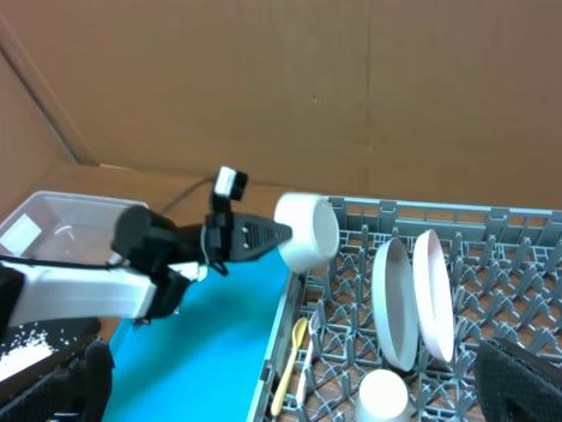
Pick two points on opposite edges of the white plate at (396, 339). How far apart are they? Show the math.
Real size: about 16.6 cm
Edge pixels: (388, 241), (399, 368)
Size in the image = sqrt((399 - 388)^2 + (368 - 241)^2) = 127 px
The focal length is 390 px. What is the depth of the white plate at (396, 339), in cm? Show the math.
Depth = focal length * real size / size in the image = 390 * 16.6 / 127 = 51.0 cm
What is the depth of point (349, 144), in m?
0.785
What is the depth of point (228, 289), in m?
0.748
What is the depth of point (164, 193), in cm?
97.9
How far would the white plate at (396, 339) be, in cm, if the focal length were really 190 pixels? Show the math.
Depth = focal length * real size / size in the image = 190 * 16.6 / 127 = 24.8 cm
